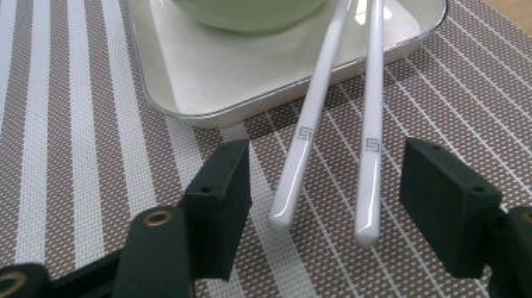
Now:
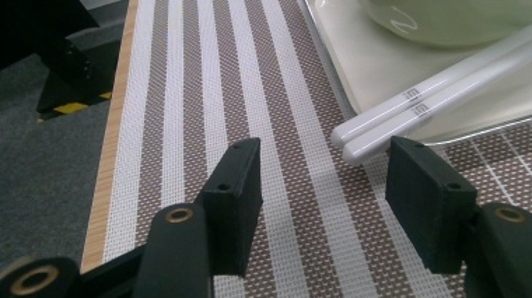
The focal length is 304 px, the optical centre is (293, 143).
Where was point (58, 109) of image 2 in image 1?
out of view
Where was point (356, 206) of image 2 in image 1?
[160, 182]
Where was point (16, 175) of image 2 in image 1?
out of view
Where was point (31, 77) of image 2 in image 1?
out of view
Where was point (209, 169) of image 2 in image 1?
[24, 168]
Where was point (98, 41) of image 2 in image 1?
out of view
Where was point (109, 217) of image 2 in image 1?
out of view
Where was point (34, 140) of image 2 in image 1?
out of view
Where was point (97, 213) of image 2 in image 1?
out of view
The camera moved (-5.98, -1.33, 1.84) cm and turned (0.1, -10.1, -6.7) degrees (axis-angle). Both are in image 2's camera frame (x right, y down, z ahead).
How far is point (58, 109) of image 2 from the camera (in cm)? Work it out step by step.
Match in image 1: out of view, so can't triangulate
Depth ≈ 108.8 cm
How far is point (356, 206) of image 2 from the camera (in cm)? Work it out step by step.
Match in image 1: (160, 182)
Lens distortion: small
Corrected for the turn = (160, 182) rotated by (-0.1, 10.1, 6.7) degrees = (216, 168)
Parallax in x = 216 - 356 = -140 px
Pixels from centre = 216 - 293 = -77 px
Depth = (focal length · move right - pixels from centre · move ahead) / parallax = (304 · (-5.98) - (-77) · 1.84) / (-140) = (-1817.92 - (-141.68)) / (-140) = -1676.24 / (-140) = 12.0 cm
